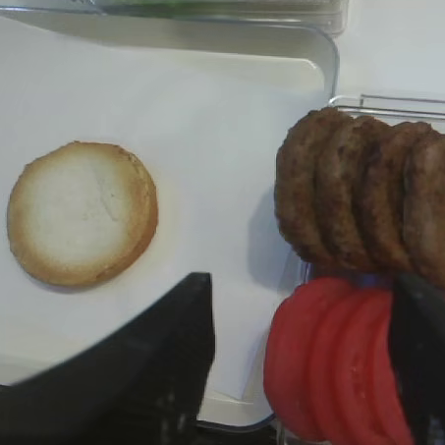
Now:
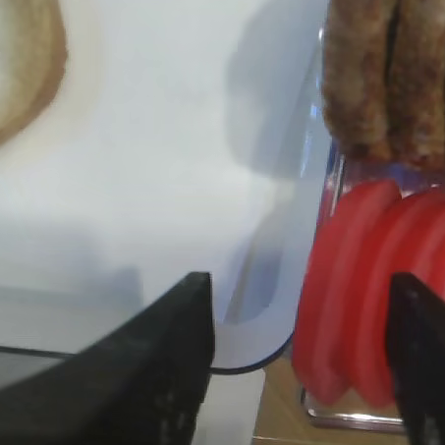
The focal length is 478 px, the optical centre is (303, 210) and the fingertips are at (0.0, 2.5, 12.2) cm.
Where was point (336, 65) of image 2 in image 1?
[279, 200]
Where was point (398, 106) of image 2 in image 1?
[322, 222]
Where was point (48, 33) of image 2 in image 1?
[147, 209]
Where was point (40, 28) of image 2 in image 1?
[144, 207]
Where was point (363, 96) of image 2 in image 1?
[295, 215]
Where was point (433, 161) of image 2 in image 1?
[357, 258]
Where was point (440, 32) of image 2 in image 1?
[336, 180]
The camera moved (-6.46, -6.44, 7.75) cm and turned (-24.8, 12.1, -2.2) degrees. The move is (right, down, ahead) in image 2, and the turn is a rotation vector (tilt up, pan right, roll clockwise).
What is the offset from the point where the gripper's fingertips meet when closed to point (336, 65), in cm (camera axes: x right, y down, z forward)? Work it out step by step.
Match in image 1: (279, 200)
Lens distortion: small
Corrected for the turn = (279, 200) rotated by (24.8, -12.1, 2.2) degrees = (169, -32)
Disparity in x = 169 − 336 = -167 px
Pixels from centre = 169 − 303 = -134 px
Depth = (focal length × move right − pixels from centre × move ahead) ÷ disparity = (478 × (-6.46) − (-134) × 7.75) ÷ (-167) = (-3087.88 − (-1038.5)) ÷ (-167) = -2049.38 ÷ (-167) = 12.3 cm
Right of the camera = (x − centre x) × depth ÷ focal length = (336 − 303) × 12.3 ÷ 478 = 0.8 cm
Down from the camera = (y − centre y) × depth ÷ focal length = (65 − 210) × 12.3 ÷ 478 = -3.7 cm
From the fingertips = (right, down, depth) − fingertips = (0.8, -3.7, 12.3) − (0.0, 2.5, 12.2) = (0.8, -6.2, 0.1) cm
Is that point where the fingertips would close? no
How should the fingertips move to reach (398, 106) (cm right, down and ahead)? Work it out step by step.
Match in image 1: (322, 222)
Lens distortion: small
Corrected for the turn = (322, 222) rotated by (24.8, -12.1, 2.2) degrees = (219, 0)
Disparity in x = 219 − 398 = -179 px
Pixels from centre = 219 − 303 = -84 px
Depth = (focal length × move right − pixels from centre × move ahead) ÷ disparity = (478 × (-6.46) − (-84) × 7.75) ÷ (-179) = (-3087.88 − (-651)) ÷ (-179) = -2436.88 ÷ (-179) = 13.6 cm
Right of the camera = (x − centre x) × depth ÷ focal length = (398 − 303) × 13.6 ÷ 478 = 2.7 cm
Down from the camera = (y − centre y) × depth ÷ focal length = (106 − 210) × 13.6 ÷ 478 = -3.0 cm
From the fingertips = (right, down, depth) − fingertips = (2.7, -3.0, 13.6) − (0.0, 2.5, 12.2) = (2.7, -5.5, 1.4) cm
Is that point where the fingertips would close? no
